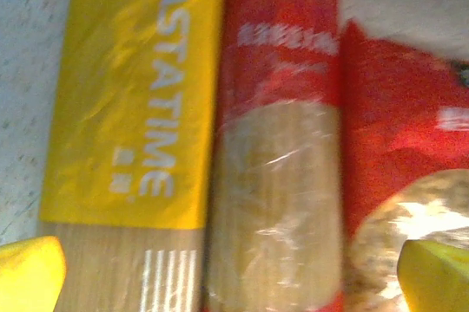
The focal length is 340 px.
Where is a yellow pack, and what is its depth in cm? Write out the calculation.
Pixel: (131, 139)
Edge pixels: (58, 84), (214, 101)
Apparent size = sqrt((214 - 58)**2 + (101 - 84)**2) = 157 px
Physical size ~ 8.1 cm
Distance = focal length * physical size / apparent size = 340 * 8.1 / 157 = 17.5 cm
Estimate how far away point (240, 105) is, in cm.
18.2
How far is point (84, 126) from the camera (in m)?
0.167
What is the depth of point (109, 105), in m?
0.169
